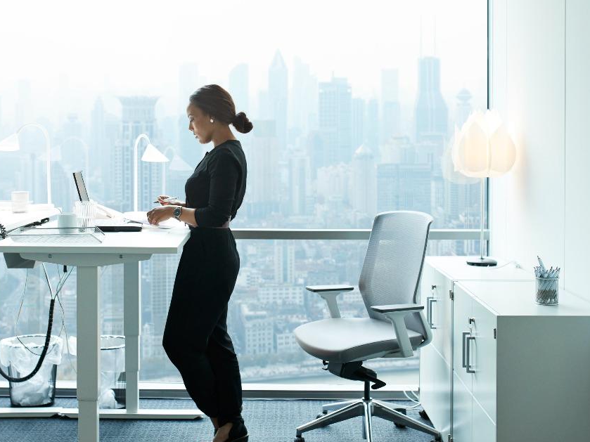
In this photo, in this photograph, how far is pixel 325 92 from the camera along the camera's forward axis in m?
4.18

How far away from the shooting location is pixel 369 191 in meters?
4.23

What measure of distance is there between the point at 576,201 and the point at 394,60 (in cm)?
160

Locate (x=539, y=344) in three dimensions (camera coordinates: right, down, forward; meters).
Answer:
(0.85, 0.43, 2.58)

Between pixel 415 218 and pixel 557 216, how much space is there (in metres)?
0.66

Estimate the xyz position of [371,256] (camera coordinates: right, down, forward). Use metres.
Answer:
(0.39, 0.18, 3.76)

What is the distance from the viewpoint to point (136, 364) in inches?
153

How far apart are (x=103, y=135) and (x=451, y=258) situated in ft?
6.79

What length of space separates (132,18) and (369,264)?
76.5 inches

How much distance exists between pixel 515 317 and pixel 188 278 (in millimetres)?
1409

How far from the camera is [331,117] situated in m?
4.18

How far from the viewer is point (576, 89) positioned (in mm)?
2928

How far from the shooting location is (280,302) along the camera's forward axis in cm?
423

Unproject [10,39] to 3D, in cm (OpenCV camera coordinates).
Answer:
(-164, -105, 409)

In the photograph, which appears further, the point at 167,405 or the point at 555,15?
the point at 167,405

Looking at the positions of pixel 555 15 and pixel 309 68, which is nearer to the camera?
pixel 555 15

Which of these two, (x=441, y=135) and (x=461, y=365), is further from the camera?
(x=441, y=135)

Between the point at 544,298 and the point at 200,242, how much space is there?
1.45m

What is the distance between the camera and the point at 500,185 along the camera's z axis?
4046 millimetres

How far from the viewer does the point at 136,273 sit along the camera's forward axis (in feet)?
12.8

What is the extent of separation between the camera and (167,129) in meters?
4.16
